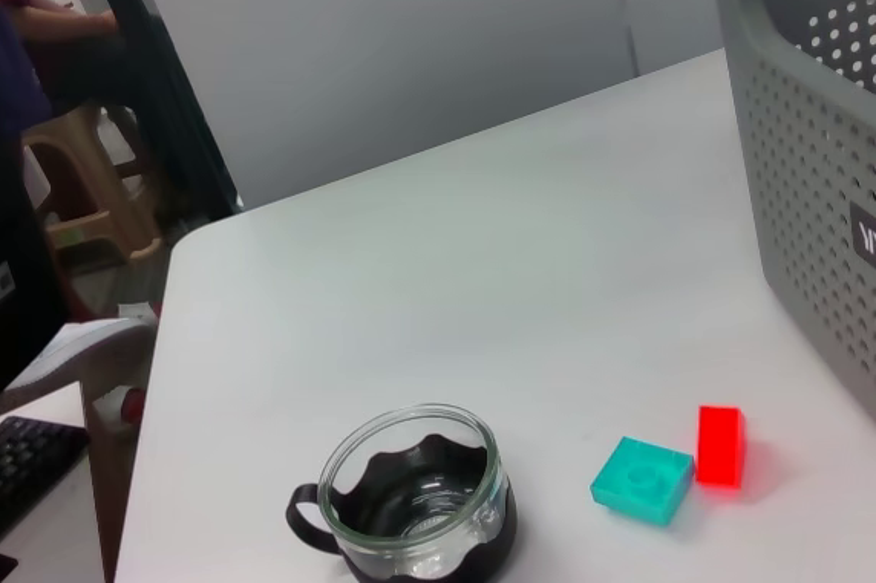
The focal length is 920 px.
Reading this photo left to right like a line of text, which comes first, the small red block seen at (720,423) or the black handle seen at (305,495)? the black handle
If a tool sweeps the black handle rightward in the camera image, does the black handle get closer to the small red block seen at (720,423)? yes
